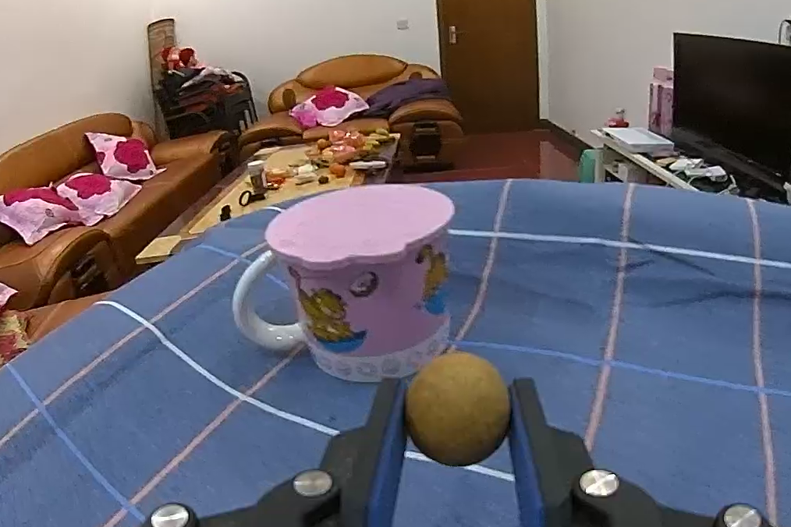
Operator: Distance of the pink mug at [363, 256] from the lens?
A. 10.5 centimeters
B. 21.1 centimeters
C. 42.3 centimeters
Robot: B
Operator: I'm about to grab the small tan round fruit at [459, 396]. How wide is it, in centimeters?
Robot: 2.4 centimeters
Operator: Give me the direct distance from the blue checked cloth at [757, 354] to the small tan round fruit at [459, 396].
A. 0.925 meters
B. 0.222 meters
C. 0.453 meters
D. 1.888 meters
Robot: B
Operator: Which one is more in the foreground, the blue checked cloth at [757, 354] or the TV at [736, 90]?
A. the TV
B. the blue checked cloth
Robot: B
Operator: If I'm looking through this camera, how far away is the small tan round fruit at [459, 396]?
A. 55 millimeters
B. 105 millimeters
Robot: B
